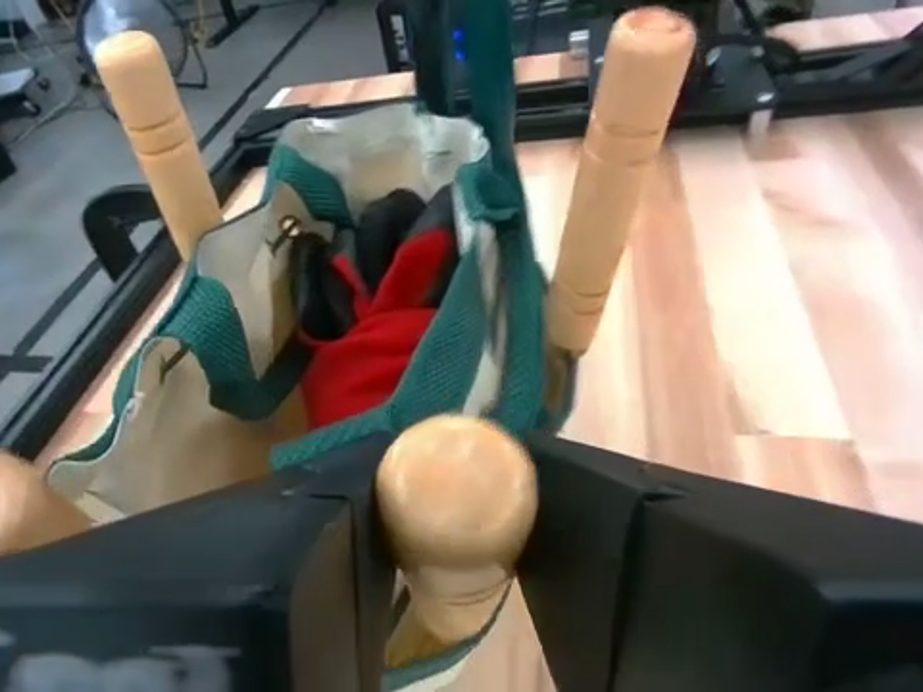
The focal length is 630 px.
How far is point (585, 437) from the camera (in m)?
0.29
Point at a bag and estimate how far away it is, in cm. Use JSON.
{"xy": [210, 420], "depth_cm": 17.8}
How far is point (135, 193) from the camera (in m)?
0.48
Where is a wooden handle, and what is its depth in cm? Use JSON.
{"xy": [650, 45], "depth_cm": 12.2}
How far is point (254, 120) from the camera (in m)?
0.60
